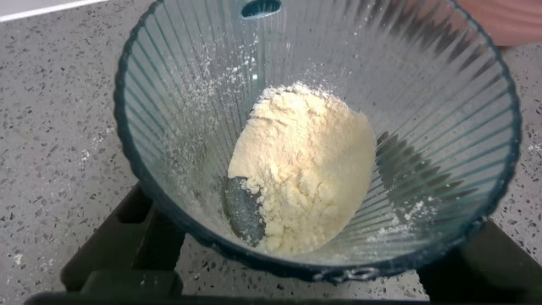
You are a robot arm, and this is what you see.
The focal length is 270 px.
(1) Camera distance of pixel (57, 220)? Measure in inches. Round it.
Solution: Estimated at 6 inches.
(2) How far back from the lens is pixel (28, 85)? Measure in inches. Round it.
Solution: Roughly 7 inches.
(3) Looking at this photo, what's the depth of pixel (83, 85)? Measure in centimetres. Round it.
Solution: About 18 centimetres.
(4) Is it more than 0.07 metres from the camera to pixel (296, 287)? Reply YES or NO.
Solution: YES
